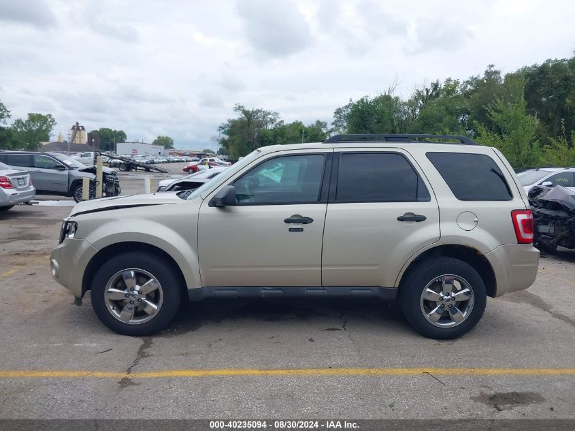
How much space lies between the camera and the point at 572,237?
893 centimetres

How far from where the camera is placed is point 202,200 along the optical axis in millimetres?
4906

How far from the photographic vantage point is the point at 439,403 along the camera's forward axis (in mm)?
3719

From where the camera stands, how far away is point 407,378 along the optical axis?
13.5 ft

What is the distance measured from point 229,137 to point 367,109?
48.6m

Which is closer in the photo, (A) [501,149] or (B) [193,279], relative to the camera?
(B) [193,279]

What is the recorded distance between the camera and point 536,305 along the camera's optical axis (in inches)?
249

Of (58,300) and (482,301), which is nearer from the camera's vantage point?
(482,301)

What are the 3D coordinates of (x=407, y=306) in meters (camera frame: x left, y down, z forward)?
(-1.16, 0.88, 4.93)

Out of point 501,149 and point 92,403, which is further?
point 501,149

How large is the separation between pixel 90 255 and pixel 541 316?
4.94 m

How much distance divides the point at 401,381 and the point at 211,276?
1.97 metres

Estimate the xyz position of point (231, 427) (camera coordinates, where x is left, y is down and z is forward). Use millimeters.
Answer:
(370, 1391, 3363)

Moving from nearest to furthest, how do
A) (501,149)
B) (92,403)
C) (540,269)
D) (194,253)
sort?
(92,403), (194,253), (540,269), (501,149)

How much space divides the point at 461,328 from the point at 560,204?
17.5 ft

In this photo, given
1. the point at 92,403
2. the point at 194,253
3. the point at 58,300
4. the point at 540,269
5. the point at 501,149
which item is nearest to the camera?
the point at 92,403

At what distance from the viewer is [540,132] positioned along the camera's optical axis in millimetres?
35969

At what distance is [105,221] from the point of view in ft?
16.0

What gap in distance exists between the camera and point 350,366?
14.2 feet

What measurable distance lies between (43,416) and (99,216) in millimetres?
1978

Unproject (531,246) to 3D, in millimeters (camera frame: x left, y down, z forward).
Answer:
(-2346, 295, 4945)

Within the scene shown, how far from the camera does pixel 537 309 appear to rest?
6.15 m

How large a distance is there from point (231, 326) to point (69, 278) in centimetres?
165
